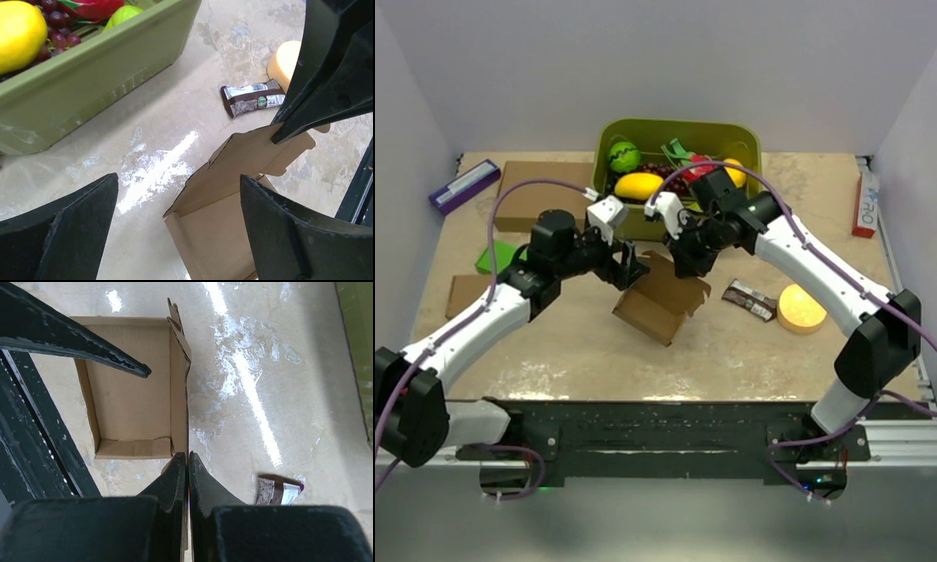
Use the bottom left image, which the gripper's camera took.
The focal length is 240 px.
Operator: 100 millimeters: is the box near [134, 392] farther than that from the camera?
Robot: Yes.
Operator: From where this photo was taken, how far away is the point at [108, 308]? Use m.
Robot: Approx. 0.312 meters.
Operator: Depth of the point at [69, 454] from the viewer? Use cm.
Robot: Approx. 36.2 centimeters.
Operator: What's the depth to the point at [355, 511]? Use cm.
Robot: Approx. 32.1 centimeters.
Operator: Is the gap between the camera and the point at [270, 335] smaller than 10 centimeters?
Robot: No.
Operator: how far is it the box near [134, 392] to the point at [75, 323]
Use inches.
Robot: Approx. 6.0 inches.
